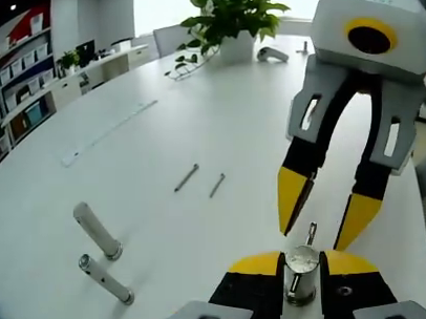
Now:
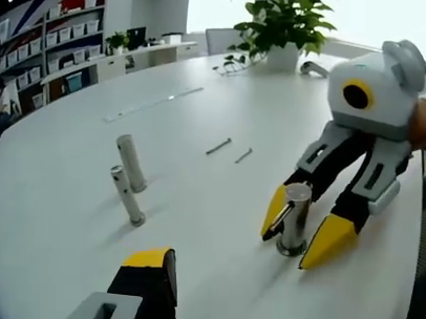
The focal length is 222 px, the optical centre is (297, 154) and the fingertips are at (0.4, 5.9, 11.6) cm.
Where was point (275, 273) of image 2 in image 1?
out of view
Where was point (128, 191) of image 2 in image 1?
[105, 277]
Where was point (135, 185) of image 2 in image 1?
[109, 252]
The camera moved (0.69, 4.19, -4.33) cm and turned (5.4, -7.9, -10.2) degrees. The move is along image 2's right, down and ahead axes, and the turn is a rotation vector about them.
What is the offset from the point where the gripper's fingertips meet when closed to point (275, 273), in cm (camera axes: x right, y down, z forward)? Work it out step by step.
Match in image 1: out of view, so can't triangulate
Estimated depth ≈ 15.9 cm
Right of the camera ≈ -1.8 cm
Down from the camera ≈ 9.6 cm
Offset = (right, down, depth) - fingertips = (-1.8, 9.6, 15.9) - (0.4, 5.9, 11.6) = (-2.2, 3.7, 4.3) cm
Between the fingers? no
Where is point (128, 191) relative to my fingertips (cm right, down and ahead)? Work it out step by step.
Match in image 1: (105, 277)
Lens distortion: too large to triangulate
Estimated depth ≈ 15.1 cm
Right of the camera ≈ -15.0 cm
Down from the camera ≈ 3.3 cm
Offset = (right, down, depth) - fingertips = (-15.0, 3.3, 15.1) - (0.4, 5.9, 11.6) = (-15.4, -2.6, 3.5) cm
Between the fingers? no
